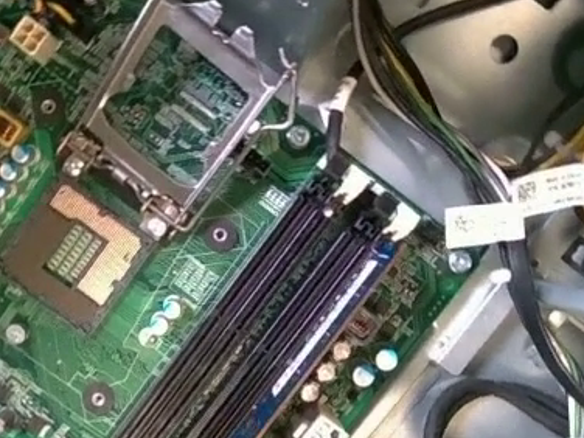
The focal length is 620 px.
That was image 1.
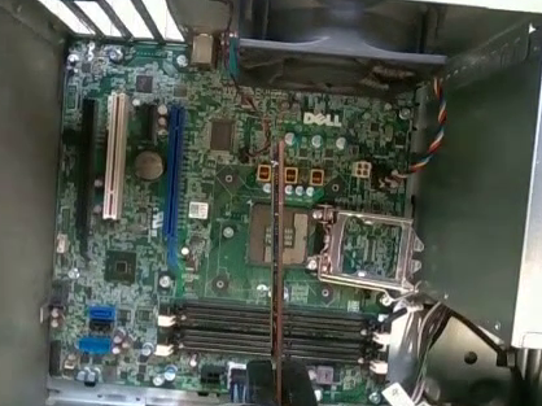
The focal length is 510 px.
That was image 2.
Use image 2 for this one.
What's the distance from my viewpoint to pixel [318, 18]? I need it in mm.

221

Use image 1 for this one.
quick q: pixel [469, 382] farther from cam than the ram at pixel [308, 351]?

yes

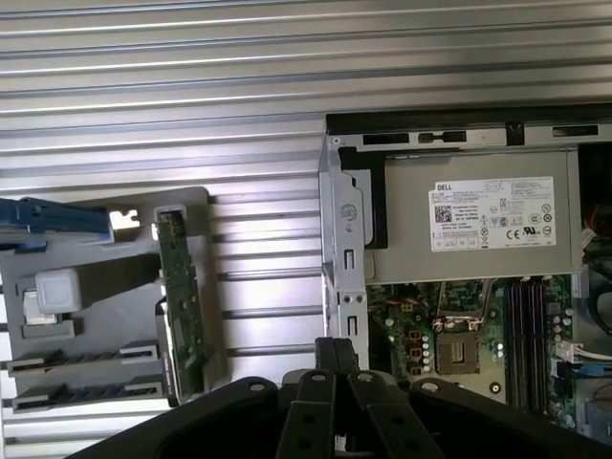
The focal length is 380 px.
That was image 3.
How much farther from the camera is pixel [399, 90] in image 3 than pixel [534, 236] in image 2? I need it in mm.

153

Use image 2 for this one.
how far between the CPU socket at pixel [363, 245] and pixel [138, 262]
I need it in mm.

161

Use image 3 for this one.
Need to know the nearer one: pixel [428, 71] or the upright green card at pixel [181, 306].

upright green card at pixel [181, 306]

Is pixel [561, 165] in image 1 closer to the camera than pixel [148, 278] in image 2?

yes

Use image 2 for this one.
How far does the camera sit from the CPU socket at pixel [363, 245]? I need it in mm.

368

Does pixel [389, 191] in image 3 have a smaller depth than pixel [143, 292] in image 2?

yes

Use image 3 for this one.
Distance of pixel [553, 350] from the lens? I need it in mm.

374

